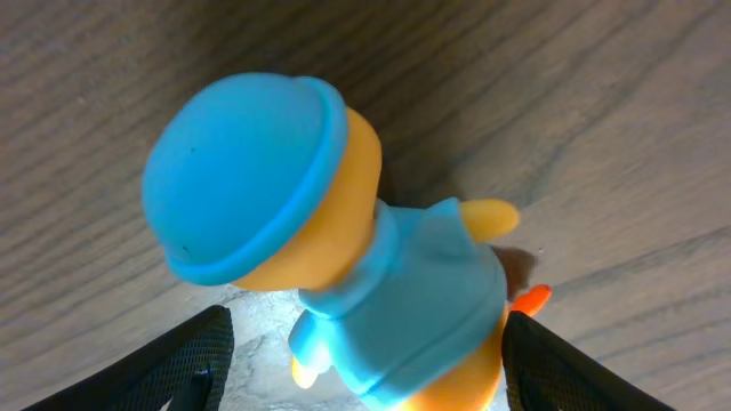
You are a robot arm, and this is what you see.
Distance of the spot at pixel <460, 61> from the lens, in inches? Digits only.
4.3
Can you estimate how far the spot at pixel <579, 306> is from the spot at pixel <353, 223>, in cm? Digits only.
10.4
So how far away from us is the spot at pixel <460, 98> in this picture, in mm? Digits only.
113
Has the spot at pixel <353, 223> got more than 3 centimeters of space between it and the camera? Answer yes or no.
Yes
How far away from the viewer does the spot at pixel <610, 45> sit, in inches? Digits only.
4.4
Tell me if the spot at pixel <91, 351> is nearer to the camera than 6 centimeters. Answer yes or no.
No
